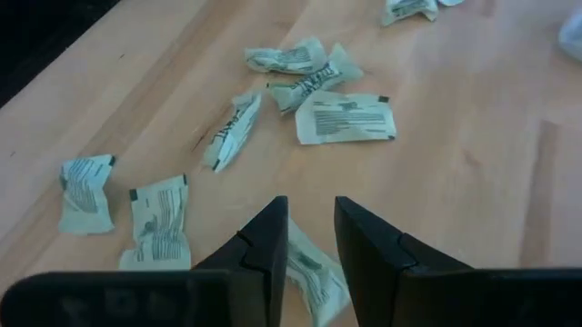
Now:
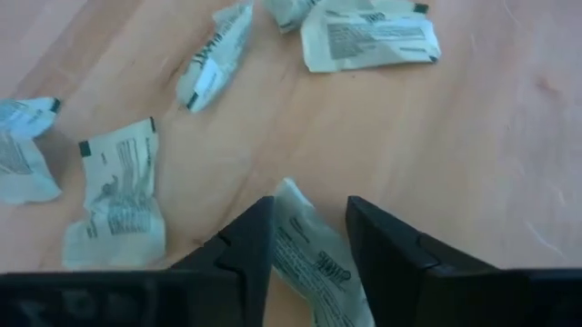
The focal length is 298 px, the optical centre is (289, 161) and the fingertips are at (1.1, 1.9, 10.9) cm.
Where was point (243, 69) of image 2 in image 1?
[252, 140]
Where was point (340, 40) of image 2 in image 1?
[323, 122]
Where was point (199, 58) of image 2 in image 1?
[222, 134]
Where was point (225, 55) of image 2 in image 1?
[240, 131]
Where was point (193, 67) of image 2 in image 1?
[217, 140]
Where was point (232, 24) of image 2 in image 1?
[246, 109]
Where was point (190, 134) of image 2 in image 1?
[212, 187]
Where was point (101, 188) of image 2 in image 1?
[144, 225]
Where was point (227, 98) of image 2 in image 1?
[239, 161]
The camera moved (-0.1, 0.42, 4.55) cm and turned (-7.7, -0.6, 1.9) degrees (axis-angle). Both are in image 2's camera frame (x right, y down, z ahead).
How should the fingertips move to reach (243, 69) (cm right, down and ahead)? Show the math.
In image 1: (252, 140)
Lens distortion: small
Without the rotation = (252, 140) rotated by (7.7, 0.6, -1.9) degrees = (253, 100)
Shift in y = 100 − 69 = 31 px
Pixels from centre = 100 − 161 = -61 px
Depth = (focal length × move down − pixels from centre × move ahead) ÷ shift = (298 × 0.42 − (-61) × 4.55) ÷ 31 = (125.16 − (-277.55)) ÷ 31 = 402.71 ÷ 31 = 13.0 cm
Right of the camera = (x − centre x) × depth ÷ focal length = (243 − 289) × 13.0 ÷ 298 = -2.0 cm
Down from the camera = (y − centre y) × depth ÷ focal length = (69 − 161) × 13.0 ÷ 298 = -4.0 cm
From the fingertips = (right, down, depth) − fingertips = (-2.0, -4.0, 13.0) − (1.1, 1.9, 10.9) = (-3.1, -5.9, 2.1) cm
If I closed now, would that point be between the fingertips? no
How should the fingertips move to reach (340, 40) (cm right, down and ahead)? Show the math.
In image 1: (323, 122)
Lens distortion: small
Without the rotation = (323, 122) rotated by (7.7, 0.6, -1.9) degrees = (325, 79)
Shift in y = 79 − 40 = 39 px
Pixels from centre = 79 − 161 = -82 px
Depth = (focal length × move down − pixels from centre × move ahead) ÷ shift = (298 × 0.42 − (-82) × 4.55) ÷ 39 = (125.16 − (-373.1)) ÷ 39 = 498.26 ÷ 39 = 12.8 cm
Right of the camera = (x − centre x) × depth ÷ focal length = (340 − 289) × 12.8 ÷ 298 = 2.2 cm
Down from the camera = (y − centre y) × depth ÷ focal length = (40 − 161) × 12.8 ÷ 298 = -5.2 cm
From the fingertips = (right, down, depth) − fingertips = (2.2, -5.2, 12.8) − (1.1, 1.9, 10.9) = (1.1, -7.1, 1.9) cm
If I closed now, would that point be between the fingertips? no
